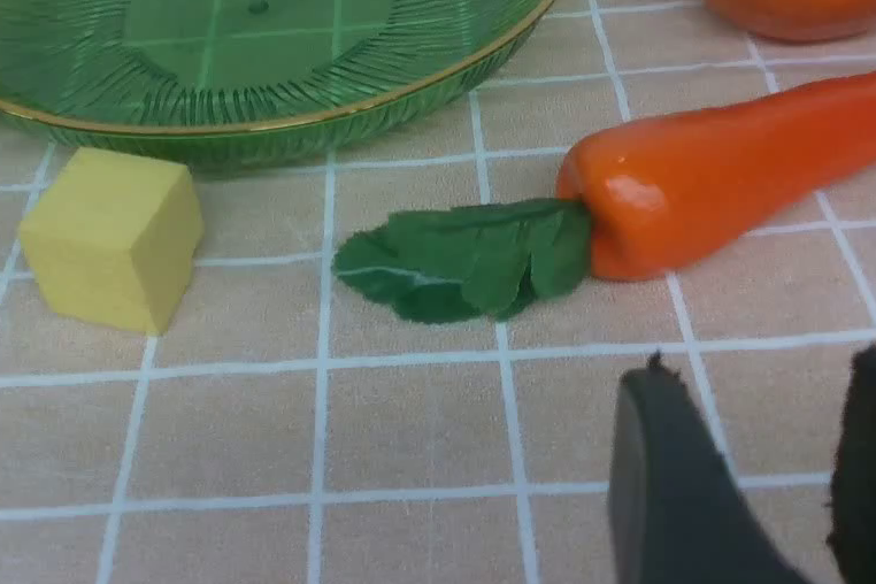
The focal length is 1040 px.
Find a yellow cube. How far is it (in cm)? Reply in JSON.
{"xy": [110, 230], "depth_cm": 27.2}
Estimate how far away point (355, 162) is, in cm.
33.6
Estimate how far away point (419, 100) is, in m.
0.31
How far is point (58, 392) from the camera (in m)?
0.28
